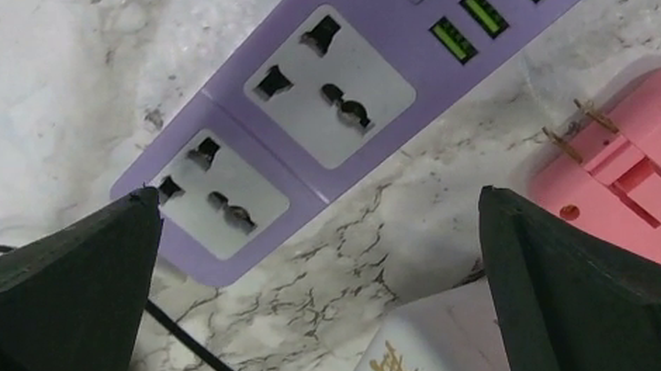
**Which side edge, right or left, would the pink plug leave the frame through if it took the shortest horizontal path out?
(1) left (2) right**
2

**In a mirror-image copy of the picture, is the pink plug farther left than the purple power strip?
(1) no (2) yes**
2

